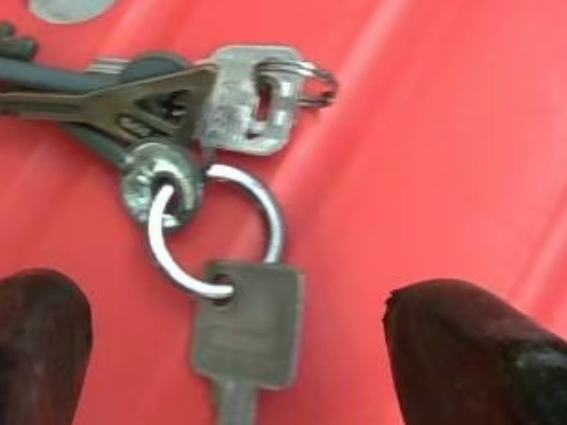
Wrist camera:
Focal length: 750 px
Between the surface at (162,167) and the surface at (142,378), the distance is 3.9 centimeters.
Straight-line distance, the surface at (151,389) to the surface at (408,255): 5.1 centimeters.
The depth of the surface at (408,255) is 13.3 centimeters.
